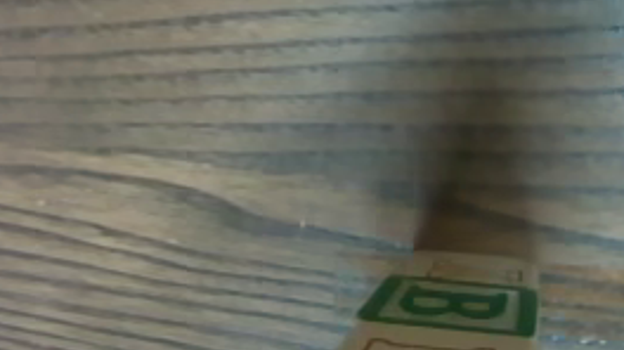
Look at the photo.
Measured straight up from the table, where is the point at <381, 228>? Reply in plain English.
Its height is 0 millimeters.
